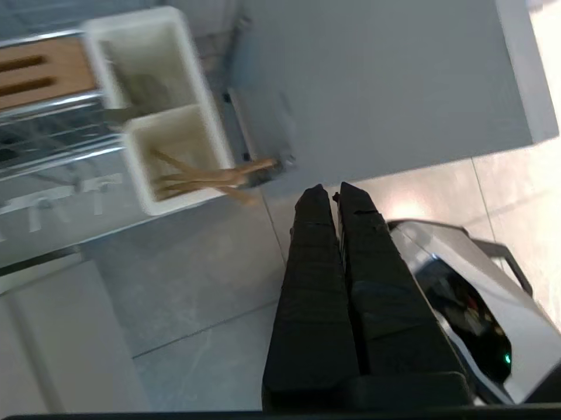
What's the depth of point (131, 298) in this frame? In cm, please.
85.4 centimetres

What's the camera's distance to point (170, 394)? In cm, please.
88.0 centimetres

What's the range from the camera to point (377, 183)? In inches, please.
39.4 inches

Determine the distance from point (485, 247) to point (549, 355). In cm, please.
26.9 centimetres

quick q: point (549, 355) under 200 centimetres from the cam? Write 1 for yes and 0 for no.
1

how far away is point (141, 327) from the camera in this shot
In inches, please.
33.9 inches

